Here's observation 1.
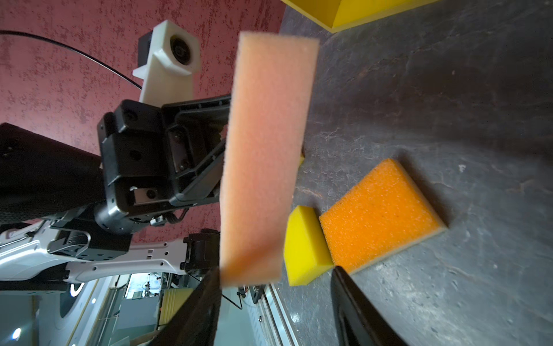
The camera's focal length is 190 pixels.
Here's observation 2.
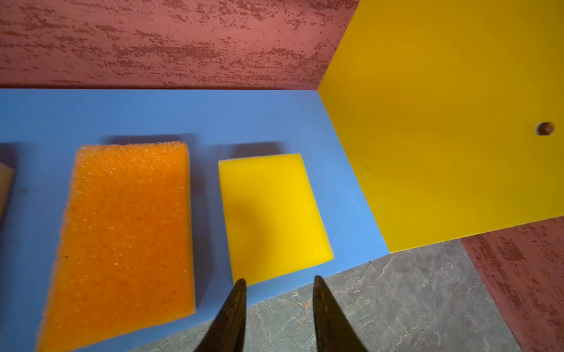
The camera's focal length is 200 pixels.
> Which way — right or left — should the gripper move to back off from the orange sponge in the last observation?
Right.
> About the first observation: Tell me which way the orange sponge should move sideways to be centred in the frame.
Left.
